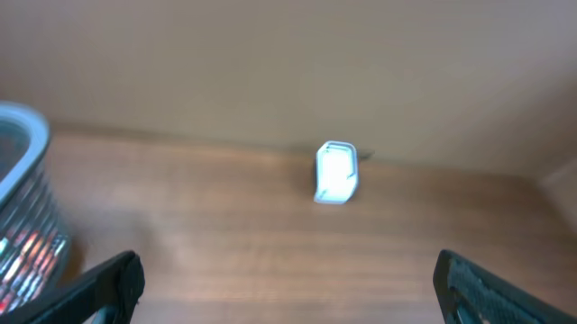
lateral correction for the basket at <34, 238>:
left
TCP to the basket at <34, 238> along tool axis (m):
0.226
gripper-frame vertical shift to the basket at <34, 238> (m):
down: 0.185
